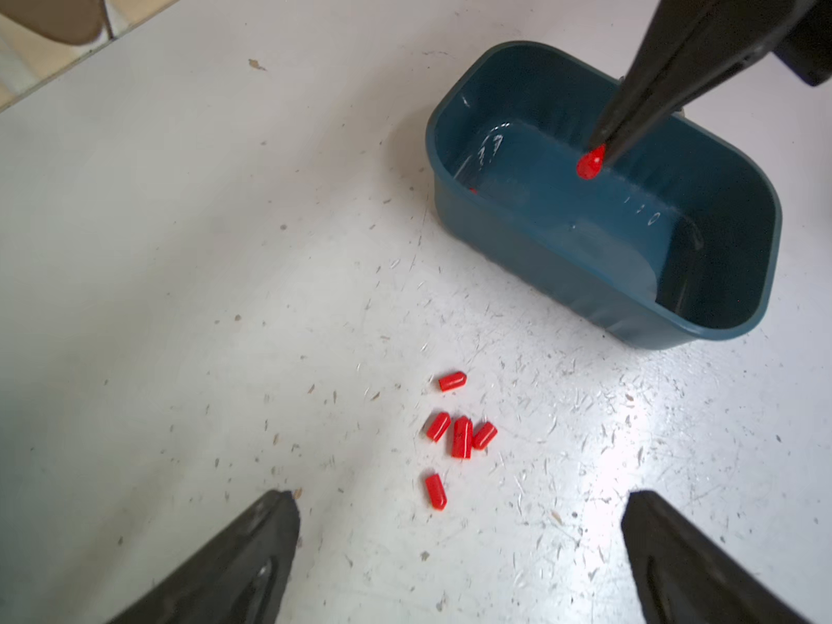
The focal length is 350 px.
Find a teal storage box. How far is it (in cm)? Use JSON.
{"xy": [648, 245], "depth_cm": 29.9}
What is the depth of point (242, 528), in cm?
7.7
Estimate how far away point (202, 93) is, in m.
0.29
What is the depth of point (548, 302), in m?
0.27
